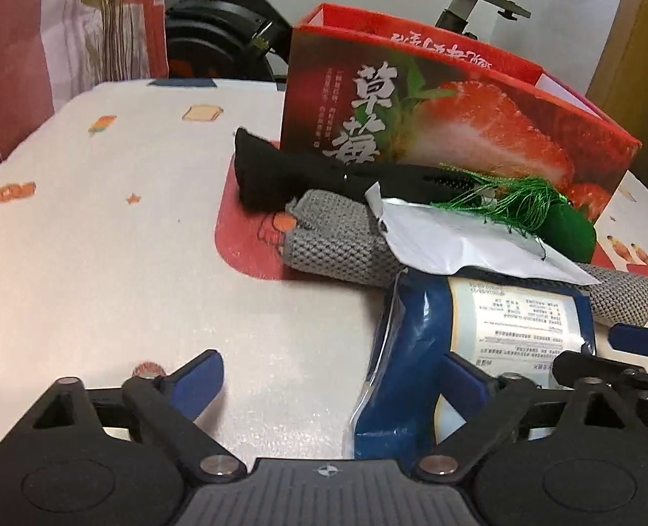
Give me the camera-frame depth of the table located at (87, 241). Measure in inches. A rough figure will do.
9 in
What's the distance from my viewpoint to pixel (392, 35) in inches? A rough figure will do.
15 in
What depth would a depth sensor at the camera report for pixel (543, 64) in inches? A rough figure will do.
29 in
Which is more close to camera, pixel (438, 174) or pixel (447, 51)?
pixel (438, 174)
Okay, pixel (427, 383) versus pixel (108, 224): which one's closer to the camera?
pixel (427, 383)
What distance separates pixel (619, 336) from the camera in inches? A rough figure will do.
7 in
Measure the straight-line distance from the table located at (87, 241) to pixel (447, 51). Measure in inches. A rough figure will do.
17 in
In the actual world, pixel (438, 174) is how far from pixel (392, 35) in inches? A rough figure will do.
10 in
